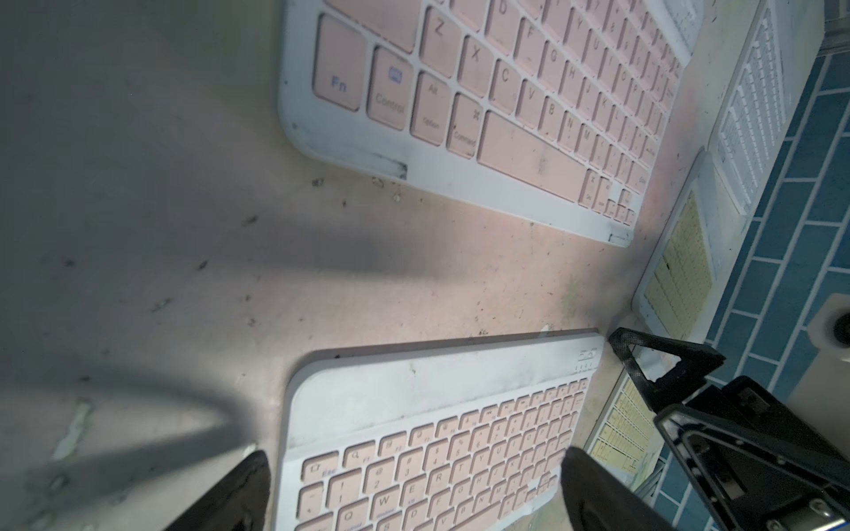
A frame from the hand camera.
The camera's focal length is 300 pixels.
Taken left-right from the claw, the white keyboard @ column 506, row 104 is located 0.04 m to the right.
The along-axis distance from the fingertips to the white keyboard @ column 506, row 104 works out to 0.08 m.
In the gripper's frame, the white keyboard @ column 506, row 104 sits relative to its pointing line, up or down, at 0.09 m up.
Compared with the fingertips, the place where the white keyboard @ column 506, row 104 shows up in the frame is higher.
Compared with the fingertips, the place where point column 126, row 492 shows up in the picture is lower.
